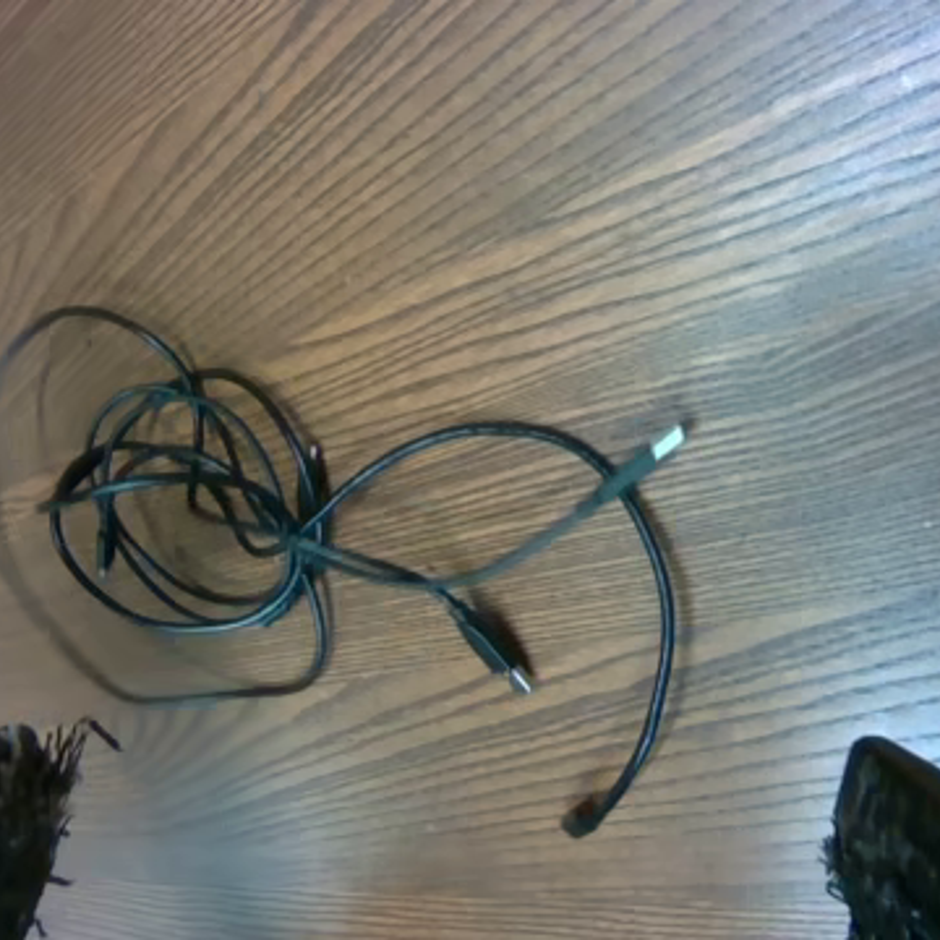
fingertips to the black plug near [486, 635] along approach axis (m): 0.232
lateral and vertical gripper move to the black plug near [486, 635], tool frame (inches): right by 0.4 and down by 5.9
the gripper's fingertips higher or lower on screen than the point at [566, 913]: higher
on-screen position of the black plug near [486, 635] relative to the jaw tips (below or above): above
